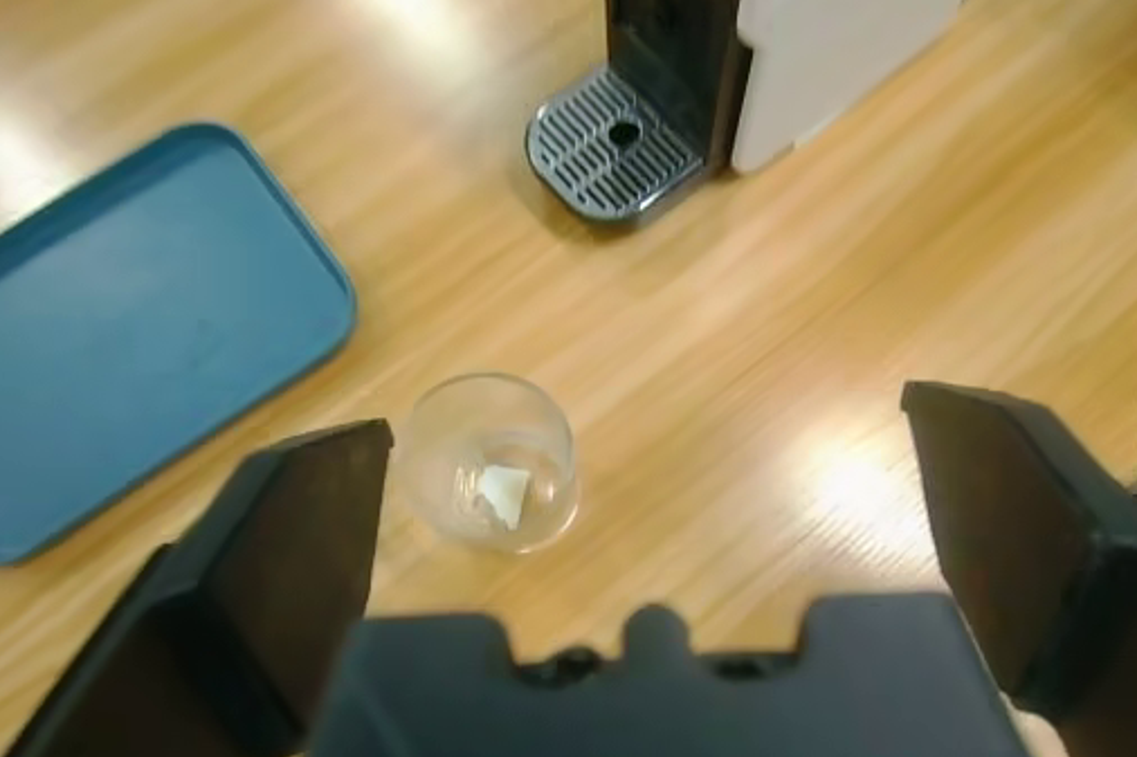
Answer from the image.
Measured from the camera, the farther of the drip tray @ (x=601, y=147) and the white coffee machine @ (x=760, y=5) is the drip tray.
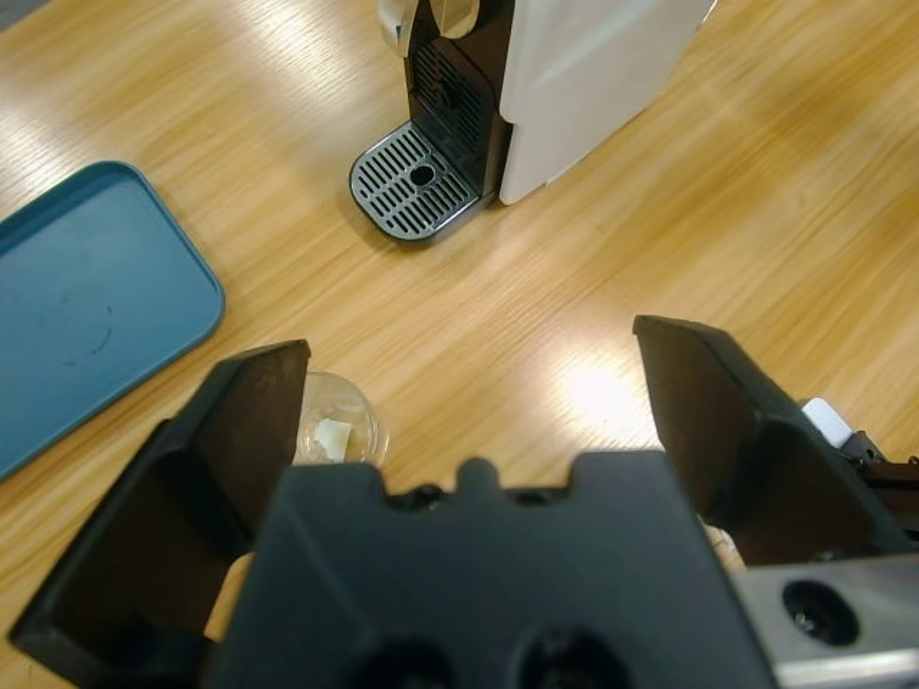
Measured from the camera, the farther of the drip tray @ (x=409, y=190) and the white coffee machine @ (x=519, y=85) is the drip tray.
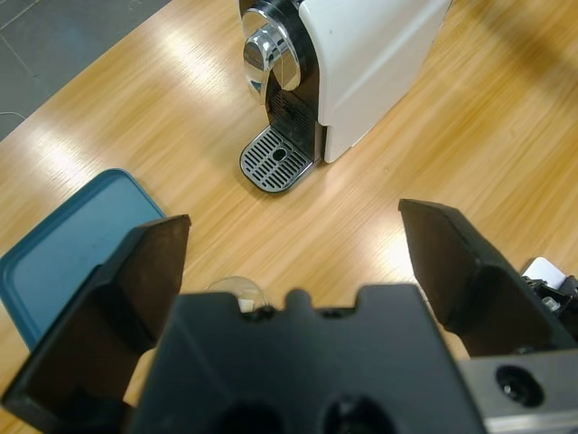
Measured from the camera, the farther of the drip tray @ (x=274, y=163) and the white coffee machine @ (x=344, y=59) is the drip tray.
